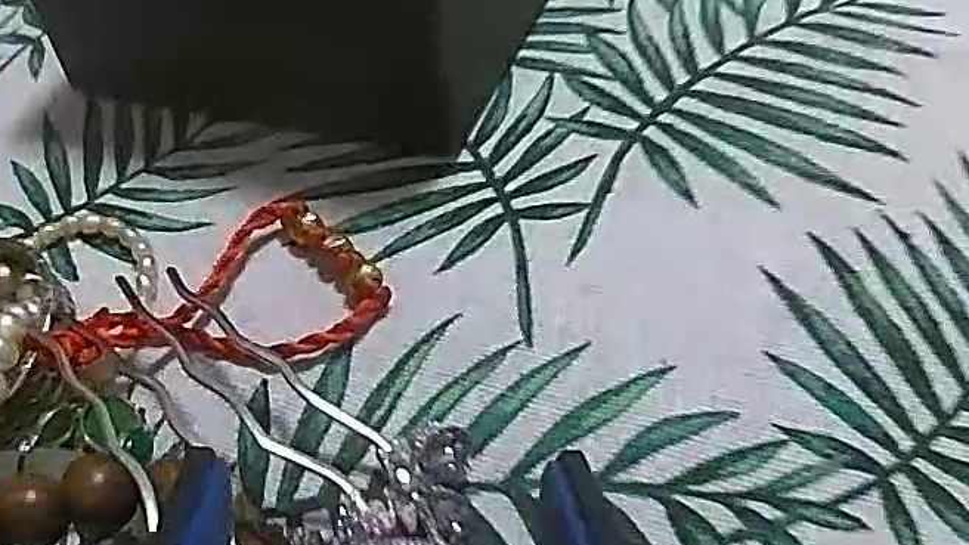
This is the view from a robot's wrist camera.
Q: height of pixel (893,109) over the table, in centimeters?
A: 0.0 cm
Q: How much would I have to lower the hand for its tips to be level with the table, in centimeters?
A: 2.6 cm
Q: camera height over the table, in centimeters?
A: 14.5 cm
